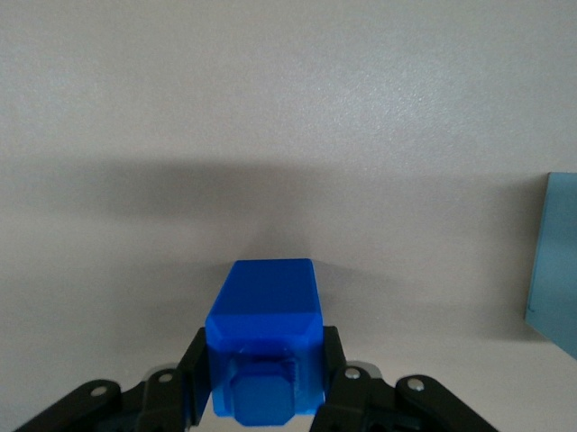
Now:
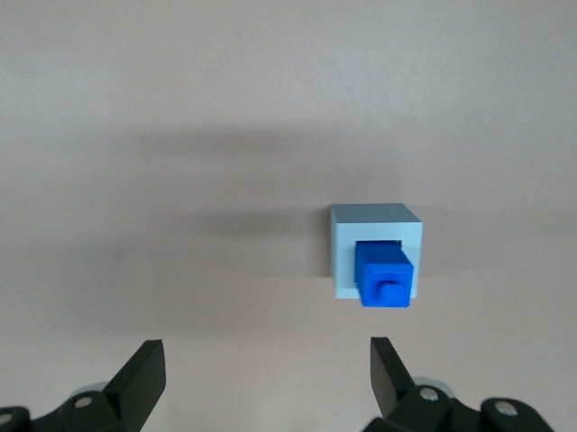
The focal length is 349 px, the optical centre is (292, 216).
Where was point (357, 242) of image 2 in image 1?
out of view
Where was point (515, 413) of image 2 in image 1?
on the gripper
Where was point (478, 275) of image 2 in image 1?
out of view
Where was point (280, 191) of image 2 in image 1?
[431, 143]
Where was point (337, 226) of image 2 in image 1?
out of view
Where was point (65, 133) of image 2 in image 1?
out of view
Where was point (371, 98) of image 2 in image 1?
out of view
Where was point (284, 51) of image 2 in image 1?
out of view
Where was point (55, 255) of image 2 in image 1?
out of view
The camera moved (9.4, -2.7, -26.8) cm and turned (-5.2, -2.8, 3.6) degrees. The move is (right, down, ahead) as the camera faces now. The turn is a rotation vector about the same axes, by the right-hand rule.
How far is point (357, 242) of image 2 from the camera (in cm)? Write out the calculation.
Match in image 1: out of view, so can't triangulate
Depth ≈ 38.3 cm
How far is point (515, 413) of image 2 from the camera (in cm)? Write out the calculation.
Match in image 1: it moves with the camera, so can't triangulate
Depth ≈ 8.5 cm
